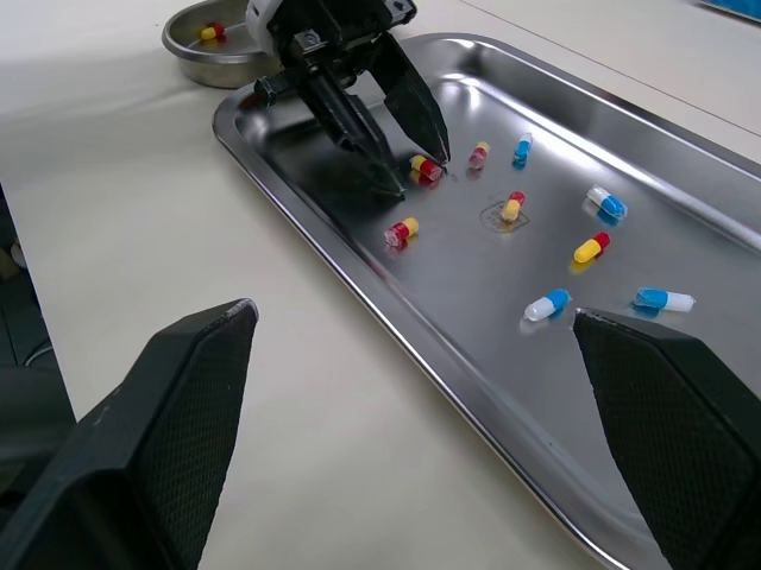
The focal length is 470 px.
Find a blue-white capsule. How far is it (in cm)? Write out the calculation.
Position in the image: (648, 297)
Endpoints: (636, 295), (693, 304)
Size in the image = √((693 - 636)² + (304 - 295)²) = 58 px
True size ≈ 2.5 cm
Distance = focal length · true size / size in the image = 470 · 2.5 / 58 = 20.3 cm
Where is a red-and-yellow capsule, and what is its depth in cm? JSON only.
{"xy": [511, 210], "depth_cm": 22.8}
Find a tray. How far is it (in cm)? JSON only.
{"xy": [453, 293], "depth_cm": 19.9}
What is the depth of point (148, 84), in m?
0.318
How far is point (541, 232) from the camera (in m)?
0.227
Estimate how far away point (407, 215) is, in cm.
23.3
